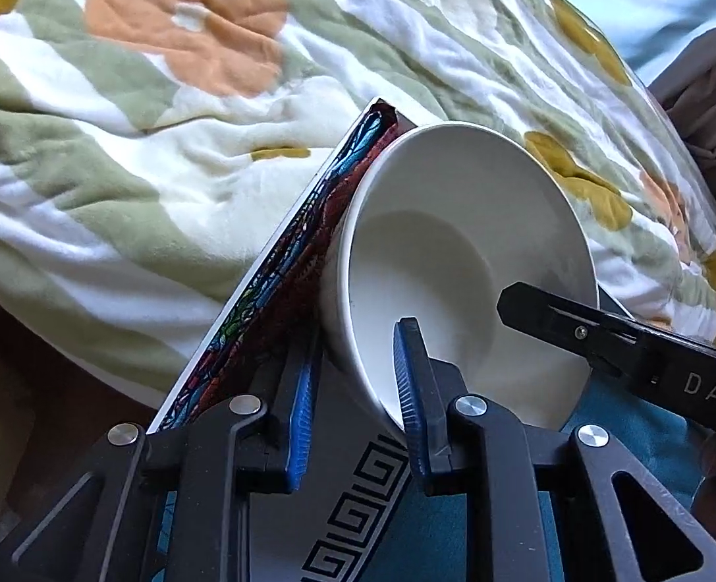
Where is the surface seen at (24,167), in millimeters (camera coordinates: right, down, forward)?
(-262, -82, 225)

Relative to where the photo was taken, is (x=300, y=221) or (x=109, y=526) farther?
(x=300, y=221)

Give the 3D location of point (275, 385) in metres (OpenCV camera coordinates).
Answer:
(-0.018, 0.022, 0.089)

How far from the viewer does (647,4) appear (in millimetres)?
744

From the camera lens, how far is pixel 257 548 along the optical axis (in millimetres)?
132

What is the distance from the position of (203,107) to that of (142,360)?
241 millimetres

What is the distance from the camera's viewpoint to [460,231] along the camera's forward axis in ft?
0.527

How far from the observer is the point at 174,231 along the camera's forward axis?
281 millimetres

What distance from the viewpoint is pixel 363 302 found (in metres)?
0.143

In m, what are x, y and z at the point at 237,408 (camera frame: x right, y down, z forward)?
(-0.024, 0.025, 0.079)

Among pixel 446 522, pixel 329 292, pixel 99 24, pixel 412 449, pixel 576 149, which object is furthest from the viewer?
pixel 576 149

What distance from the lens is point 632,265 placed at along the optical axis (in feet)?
1.714

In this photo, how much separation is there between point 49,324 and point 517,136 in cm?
60.4

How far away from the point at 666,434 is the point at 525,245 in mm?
248

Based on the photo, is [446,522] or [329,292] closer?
[329,292]

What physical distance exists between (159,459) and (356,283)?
0.298 ft

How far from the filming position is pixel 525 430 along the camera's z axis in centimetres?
7.7

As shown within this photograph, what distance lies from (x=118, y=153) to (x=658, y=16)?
55.07 inches

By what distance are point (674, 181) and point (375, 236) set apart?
3.039 feet

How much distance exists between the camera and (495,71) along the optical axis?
0.517m

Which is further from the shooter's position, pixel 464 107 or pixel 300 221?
pixel 464 107

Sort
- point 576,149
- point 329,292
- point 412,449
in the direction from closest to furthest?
point 412,449 < point 329,292 < point 576,149

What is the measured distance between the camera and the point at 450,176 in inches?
5.68
